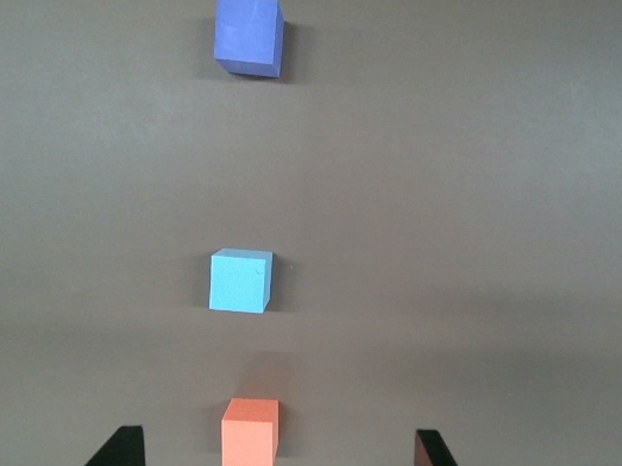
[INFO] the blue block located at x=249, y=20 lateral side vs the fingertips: left
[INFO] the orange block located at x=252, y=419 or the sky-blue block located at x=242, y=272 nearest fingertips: the sky-blue block
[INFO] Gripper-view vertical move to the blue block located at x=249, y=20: up
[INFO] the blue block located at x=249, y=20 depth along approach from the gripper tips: 32 centimeters
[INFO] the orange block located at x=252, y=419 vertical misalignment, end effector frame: down: 16 centimeters
